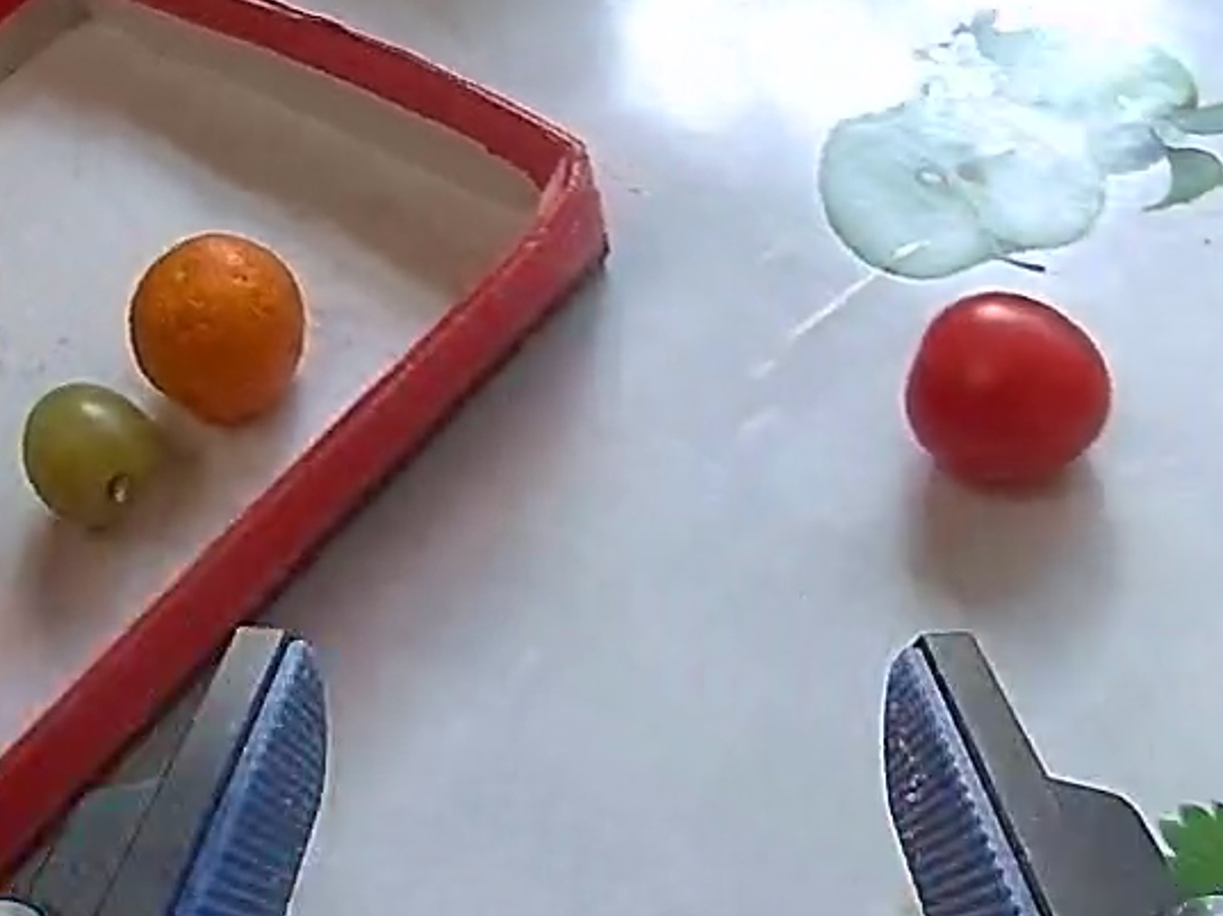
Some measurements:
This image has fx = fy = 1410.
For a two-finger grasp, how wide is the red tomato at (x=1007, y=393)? 33 mm.
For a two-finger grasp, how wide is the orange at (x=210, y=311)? 35 mm.
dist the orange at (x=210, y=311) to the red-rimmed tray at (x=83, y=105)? 128 mm.
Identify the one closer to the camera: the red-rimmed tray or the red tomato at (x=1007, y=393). The red tomato.
